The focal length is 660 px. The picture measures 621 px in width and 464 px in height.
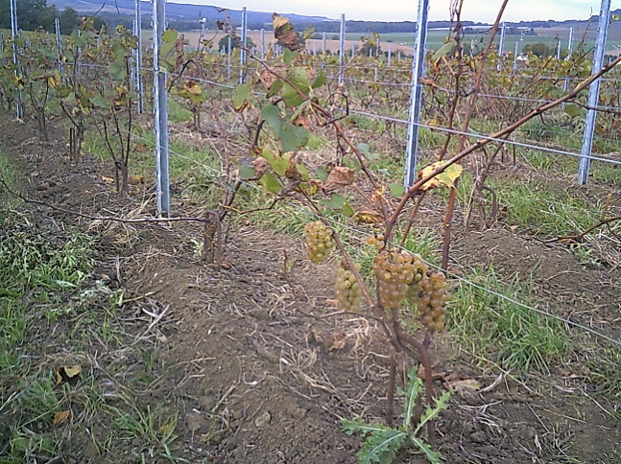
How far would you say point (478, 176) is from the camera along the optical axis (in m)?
3.42

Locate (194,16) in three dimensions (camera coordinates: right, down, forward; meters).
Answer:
(-0.85, -1.57, 4.79)

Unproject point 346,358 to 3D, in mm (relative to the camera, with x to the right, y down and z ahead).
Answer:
(124, 439, 2285)

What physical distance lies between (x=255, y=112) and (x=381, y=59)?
4079 mm

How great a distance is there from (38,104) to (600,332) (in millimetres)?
5488

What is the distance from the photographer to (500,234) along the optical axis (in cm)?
332

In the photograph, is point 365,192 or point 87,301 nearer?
point 87,301

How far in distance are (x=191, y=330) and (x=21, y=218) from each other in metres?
1.47

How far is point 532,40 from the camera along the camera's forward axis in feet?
45.6

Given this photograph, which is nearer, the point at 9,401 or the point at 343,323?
the point at 9,401

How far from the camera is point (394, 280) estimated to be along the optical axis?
1.59m

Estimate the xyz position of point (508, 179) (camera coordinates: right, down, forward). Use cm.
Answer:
(137, -36, 456)

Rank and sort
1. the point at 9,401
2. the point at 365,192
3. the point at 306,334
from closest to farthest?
the point at 9,401 < the point at 306,334 < the point at 365,192

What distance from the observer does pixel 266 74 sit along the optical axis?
83.4 inches

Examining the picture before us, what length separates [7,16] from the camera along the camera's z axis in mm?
9453

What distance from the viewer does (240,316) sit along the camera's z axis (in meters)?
2.46

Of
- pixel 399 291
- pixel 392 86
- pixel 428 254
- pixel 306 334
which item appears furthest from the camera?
pixel 392 86

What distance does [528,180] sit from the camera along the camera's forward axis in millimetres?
4559

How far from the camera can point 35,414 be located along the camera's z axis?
198cm

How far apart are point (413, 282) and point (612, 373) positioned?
45.1 inches

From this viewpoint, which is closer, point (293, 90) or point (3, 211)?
point (293, 90)

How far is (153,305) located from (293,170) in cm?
103

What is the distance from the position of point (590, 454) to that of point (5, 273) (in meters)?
2.34
